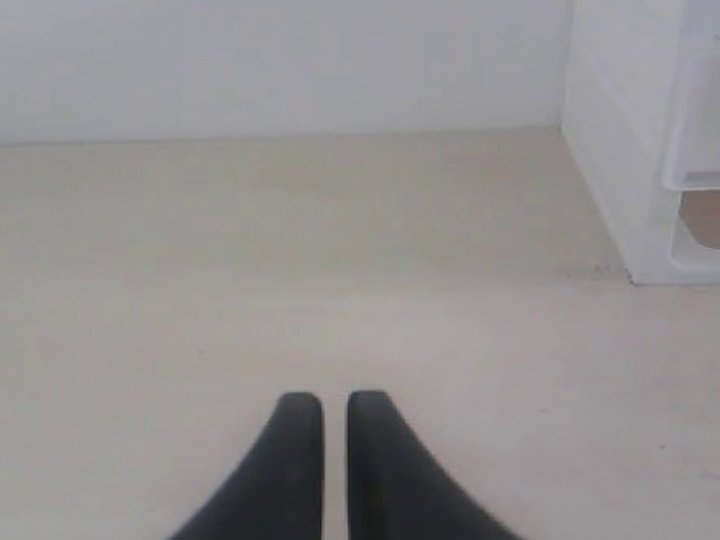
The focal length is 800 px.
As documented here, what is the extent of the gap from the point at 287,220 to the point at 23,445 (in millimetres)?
212

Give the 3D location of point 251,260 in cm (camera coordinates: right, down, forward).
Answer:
(-6.2, -0.6, 45.8)

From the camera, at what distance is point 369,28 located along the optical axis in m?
0.559

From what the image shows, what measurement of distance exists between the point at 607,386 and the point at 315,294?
153mm

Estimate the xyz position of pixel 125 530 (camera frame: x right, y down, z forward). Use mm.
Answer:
(-88, 97, 302)

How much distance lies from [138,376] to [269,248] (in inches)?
4.87

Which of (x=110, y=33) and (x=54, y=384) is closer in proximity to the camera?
(x=54, y=384)

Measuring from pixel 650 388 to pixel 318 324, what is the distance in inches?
6.15

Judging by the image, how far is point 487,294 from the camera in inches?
16.67

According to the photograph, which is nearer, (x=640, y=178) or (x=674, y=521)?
(x=674, y=521)

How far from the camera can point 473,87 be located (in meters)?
0.584

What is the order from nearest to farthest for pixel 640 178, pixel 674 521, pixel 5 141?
pixel 674 521 < pixel 640 178 < pixel 5 141

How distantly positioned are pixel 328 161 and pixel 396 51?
9.1 centimetres

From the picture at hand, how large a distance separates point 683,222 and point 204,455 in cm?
29.1

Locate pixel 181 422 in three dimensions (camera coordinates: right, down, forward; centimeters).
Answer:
(-7.7, 6.6, 34.9)

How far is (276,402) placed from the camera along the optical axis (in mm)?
360

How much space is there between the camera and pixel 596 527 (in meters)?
0.298

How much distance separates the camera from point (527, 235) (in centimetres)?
47.4

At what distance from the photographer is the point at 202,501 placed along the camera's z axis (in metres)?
0.314

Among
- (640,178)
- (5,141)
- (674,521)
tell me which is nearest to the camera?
(674,521)

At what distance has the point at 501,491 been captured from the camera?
31.3cm

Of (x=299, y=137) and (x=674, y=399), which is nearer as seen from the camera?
(x=674, y=399)

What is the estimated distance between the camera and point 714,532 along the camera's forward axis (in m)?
0.296
